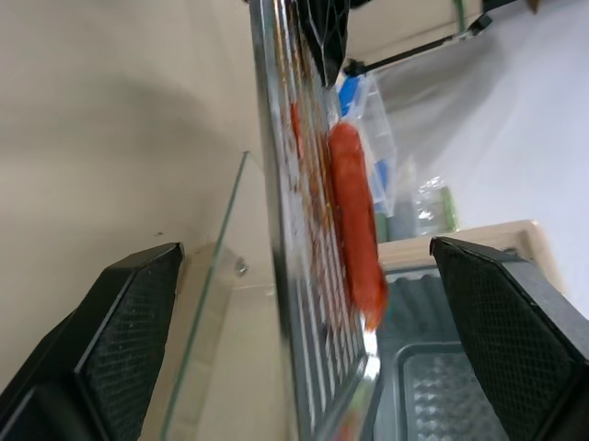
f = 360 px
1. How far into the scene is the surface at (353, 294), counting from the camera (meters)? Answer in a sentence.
From the viewpoint of this photo, the surface at (353, 294) is 0.159 meters away.
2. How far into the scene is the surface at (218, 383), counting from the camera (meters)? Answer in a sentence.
From the viewpoint of this photo, the surface at (218, 383) is 0.226 meters away.
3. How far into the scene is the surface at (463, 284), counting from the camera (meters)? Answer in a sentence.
From the viewpoint of this photo, the surface at (463, 284) is 0.085 meters away.
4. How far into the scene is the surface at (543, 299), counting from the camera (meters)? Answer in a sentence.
From the viewpoint of this photo, the surface at (543, 299) is 0.064 meters away.
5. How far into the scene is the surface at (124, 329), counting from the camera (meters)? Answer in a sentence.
From the viewpoint of this photo, the surface at (124, 329) is 0.066 meters away.
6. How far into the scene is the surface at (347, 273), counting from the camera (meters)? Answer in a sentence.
From the viewpoint of this photo, the surface at (347, 273) is 0.158 meters away.
